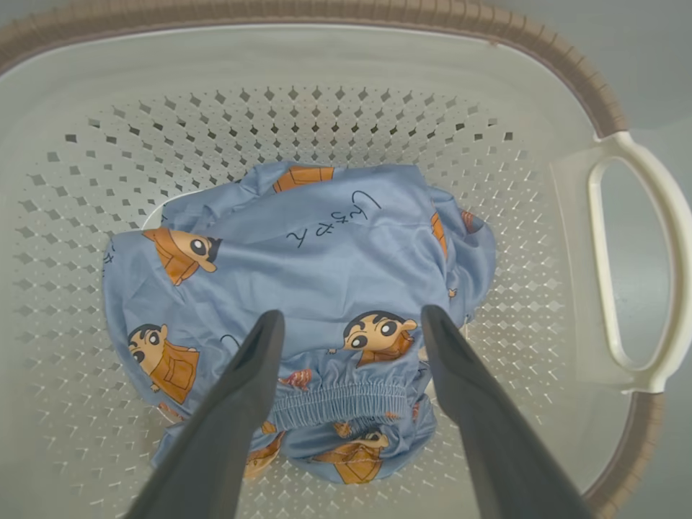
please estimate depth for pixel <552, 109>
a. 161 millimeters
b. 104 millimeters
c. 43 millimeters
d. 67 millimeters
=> a. 161 millimeters
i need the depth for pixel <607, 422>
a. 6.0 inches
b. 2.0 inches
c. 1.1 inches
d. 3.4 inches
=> a. 6.0 inches
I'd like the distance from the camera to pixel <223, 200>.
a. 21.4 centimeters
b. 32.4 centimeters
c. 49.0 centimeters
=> a. 21.4 centimeters
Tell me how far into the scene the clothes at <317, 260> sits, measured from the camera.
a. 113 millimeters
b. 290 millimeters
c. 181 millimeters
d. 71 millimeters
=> c. 181 millimeters
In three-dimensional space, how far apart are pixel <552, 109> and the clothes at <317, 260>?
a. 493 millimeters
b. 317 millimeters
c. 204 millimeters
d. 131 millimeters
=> d. 131 millimeters
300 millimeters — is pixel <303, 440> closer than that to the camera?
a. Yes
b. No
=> a. Yes
